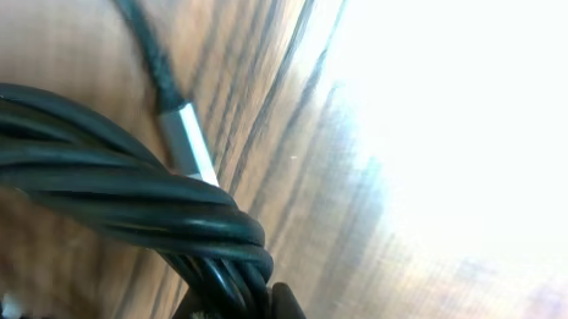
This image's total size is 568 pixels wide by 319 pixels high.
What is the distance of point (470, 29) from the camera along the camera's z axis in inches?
4.66

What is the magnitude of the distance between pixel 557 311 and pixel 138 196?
6.87 inches

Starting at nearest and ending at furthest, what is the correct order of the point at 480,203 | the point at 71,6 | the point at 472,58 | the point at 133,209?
the point at 133,209, the point at 71,6, the point at 472,58, the point at 480,203

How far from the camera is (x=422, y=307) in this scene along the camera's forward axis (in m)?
0.16

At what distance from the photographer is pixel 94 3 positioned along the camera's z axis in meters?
0.10

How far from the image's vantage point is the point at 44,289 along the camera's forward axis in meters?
0.13

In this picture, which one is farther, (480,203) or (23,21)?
(480,203)

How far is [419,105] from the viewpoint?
0.12m

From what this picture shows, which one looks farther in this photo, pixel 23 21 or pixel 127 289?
pixel 127 289

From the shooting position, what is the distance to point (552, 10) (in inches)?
4.73

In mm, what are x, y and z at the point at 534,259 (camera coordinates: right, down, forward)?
(93, 38, 156)

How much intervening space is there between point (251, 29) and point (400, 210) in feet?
0.25

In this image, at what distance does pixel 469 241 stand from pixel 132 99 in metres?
0.12

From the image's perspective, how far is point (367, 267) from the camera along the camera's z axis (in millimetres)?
145

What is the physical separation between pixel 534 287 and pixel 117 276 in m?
0.16

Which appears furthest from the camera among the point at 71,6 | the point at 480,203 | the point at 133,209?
the point at 480,203

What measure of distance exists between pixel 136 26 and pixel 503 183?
12.7 cm

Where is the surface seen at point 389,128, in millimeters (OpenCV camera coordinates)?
(32, -9, 126)

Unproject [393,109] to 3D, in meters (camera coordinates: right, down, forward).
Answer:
(0.033, -0.015, 0.124)

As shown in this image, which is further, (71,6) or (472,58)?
(472,58)

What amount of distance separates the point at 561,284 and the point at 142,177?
167 millimetres

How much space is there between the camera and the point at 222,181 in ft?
0.41

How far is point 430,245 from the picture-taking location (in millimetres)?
146
